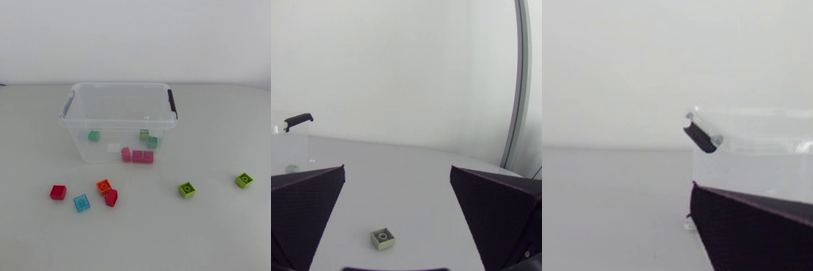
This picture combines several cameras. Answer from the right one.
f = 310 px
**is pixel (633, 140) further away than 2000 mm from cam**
No.

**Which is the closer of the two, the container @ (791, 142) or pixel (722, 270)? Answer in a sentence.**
I'd say pixel (722, 270).

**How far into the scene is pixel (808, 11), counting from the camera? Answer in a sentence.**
It's roughly 845 mm from the lens.

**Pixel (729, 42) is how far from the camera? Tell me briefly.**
Estimated at 803 mm.

